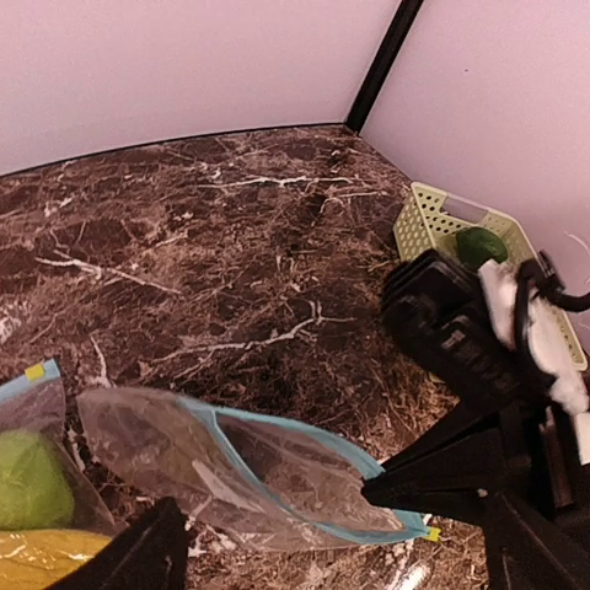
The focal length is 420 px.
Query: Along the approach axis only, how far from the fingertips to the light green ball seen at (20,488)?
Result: 6.4 centimeters
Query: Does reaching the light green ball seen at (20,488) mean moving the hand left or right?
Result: left
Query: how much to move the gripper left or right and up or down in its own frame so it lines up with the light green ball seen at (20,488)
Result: 19.1 centimeters left; 9.8 centimeters down
